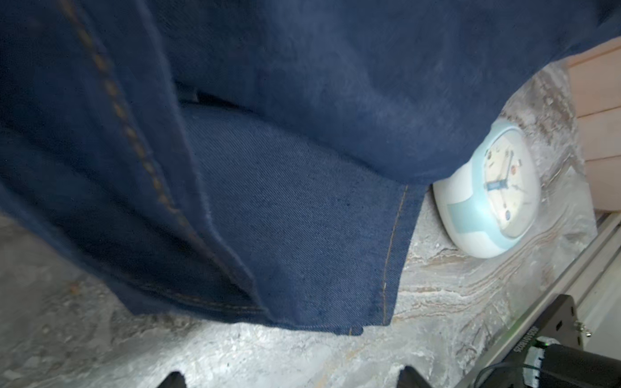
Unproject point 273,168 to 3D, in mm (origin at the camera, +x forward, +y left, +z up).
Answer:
(143, 18, 11)

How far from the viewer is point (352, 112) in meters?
0.116

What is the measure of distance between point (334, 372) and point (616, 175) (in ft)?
1.766

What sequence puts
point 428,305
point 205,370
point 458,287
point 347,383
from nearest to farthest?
point 205,370
point 347,383
point 428,305
point 458,287

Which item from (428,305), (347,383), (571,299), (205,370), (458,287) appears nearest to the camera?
(205,370)

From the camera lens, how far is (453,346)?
253 millimetres

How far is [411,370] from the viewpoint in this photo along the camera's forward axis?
0.292 ft

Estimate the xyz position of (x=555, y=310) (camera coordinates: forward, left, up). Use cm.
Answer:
(33.4, -26.1, -11.8)

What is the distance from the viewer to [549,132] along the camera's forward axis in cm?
37.7

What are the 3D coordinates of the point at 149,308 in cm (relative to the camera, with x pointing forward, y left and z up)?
(12.4, 7.0, -4.7)

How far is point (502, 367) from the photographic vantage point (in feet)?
0.886

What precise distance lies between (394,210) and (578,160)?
0.376 metres

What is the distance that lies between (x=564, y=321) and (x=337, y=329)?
315 mm

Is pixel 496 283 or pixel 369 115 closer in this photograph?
pixel 369 115

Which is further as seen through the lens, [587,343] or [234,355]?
[587,343]

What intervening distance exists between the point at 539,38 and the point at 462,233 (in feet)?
0.453

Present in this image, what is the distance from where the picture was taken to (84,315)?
12.2 centimetres

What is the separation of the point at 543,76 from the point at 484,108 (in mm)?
240

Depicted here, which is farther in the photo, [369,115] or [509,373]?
[509,373]

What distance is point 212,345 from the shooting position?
0.490 feet

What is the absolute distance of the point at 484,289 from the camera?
0.283m

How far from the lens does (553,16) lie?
0.733 feet

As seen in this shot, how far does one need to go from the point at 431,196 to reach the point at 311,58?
189 mm
